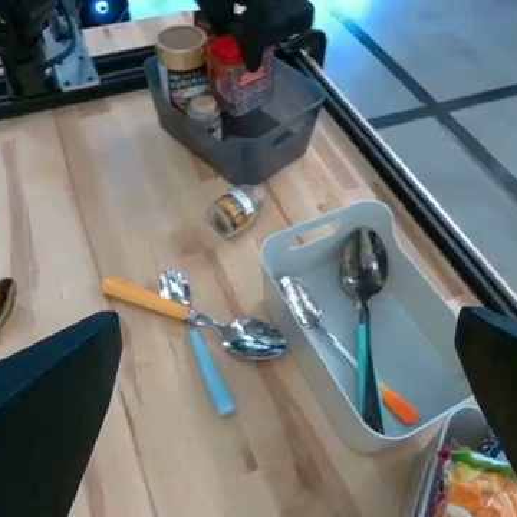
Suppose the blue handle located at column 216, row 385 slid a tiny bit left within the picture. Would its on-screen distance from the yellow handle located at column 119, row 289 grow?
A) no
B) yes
A

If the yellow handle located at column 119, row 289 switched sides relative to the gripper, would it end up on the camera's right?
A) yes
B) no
A

